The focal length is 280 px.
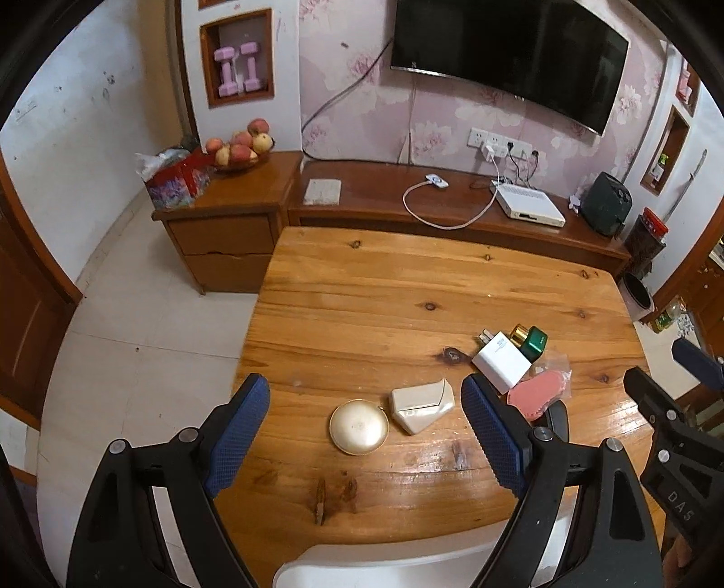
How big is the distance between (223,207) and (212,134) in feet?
1.533

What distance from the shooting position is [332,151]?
111.6 cm

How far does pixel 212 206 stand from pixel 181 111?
84.01 inches

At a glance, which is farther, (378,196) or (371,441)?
(378,196)

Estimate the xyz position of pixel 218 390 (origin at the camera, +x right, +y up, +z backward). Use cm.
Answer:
(-52.8, -31.9, -88.1)

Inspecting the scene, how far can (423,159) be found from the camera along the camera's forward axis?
1.136 m

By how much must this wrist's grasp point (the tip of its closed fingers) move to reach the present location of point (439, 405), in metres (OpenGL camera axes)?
(0.072, -0.061, -0.111)

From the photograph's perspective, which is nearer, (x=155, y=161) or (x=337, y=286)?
(x=337, y=286)

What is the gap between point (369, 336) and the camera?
1.013ft

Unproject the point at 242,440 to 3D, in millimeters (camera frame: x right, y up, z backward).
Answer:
(-43, -49, -84)

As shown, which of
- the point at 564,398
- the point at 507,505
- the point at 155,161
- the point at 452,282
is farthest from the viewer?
the point at 155,161

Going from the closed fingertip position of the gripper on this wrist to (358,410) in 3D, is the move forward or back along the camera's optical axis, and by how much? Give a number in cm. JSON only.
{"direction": "forward", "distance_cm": 11.1}

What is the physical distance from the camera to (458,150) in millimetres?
1080

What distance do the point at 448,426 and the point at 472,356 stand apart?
89 millimetres

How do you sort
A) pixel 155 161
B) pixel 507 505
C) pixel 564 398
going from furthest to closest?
pixel 155 161, pixel 564 398, pixel 507 505

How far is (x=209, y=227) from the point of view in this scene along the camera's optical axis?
807 mm

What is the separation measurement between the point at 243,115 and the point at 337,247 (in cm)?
90.1

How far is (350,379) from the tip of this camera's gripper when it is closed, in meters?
0.154

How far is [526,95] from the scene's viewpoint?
753 millimetres

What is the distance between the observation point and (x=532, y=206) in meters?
0.979

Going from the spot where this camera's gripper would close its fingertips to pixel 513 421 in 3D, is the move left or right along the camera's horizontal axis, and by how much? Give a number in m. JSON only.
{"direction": "right", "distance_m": 0.050}

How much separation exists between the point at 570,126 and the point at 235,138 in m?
1.476

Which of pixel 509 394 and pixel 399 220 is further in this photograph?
pixel 399 220

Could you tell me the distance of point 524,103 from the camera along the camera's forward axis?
82.9 centimetres

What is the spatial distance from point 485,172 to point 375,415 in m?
1.313

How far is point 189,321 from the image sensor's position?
3.402ft

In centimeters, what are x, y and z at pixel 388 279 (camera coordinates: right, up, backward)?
(3.3, 3.0, -35.9)
